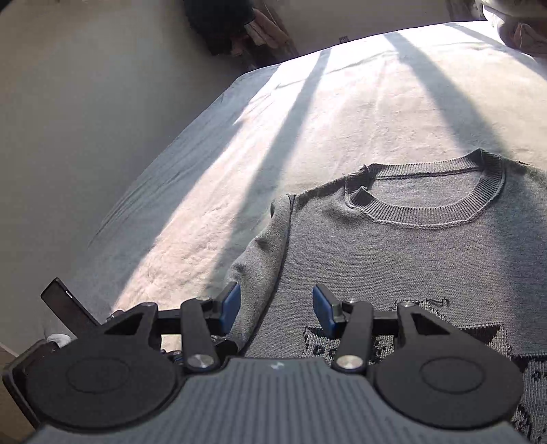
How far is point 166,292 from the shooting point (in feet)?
1.150

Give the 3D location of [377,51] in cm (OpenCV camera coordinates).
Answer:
(34.2, -58.5, 65.1)

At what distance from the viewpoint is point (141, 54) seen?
4.629 ft

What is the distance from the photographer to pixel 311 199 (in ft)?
1.049

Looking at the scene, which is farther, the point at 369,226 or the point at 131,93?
the point at 131,93

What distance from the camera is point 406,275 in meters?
0.192

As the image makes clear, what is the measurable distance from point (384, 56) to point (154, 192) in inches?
32.49

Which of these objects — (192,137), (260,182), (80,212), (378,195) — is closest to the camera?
(378,195)

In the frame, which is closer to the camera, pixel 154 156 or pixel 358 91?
pixel 358 91

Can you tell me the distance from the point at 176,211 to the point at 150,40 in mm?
1884

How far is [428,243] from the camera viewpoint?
0.199m

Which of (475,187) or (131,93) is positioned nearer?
(475,187)

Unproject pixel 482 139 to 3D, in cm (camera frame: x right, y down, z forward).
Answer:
(26.7, -11.2, 23.2)

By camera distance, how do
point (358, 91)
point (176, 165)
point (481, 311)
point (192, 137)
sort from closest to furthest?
point (481, 311) < point (358, 91) < point (176, 165) < point (192, 137)

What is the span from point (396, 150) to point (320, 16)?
2.147 m

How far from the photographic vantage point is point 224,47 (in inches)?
71.51

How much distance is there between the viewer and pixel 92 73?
3.799ft

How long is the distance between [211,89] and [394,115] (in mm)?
2013

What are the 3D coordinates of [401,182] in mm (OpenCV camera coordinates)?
(144, -51, 263)

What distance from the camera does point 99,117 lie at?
1.266m

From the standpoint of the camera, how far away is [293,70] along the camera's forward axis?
0.945m

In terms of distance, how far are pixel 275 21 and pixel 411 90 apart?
6.925 feet

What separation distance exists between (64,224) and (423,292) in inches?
66.34
